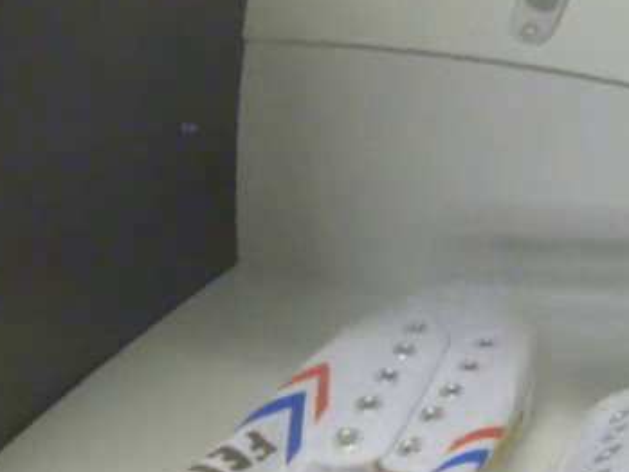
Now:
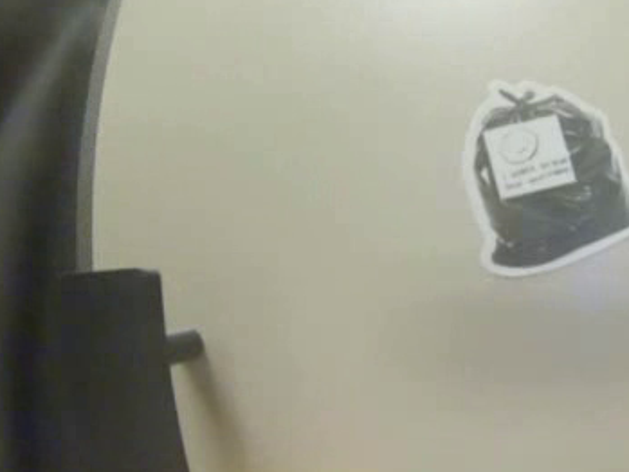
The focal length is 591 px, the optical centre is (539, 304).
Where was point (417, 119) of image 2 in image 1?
out of view
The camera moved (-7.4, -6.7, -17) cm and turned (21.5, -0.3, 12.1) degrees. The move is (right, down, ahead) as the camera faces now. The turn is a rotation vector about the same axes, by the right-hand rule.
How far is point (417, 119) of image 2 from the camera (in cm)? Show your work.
Match in image 1: out of view, so can't triangulate
Depth by eye ~ 16.2 cm
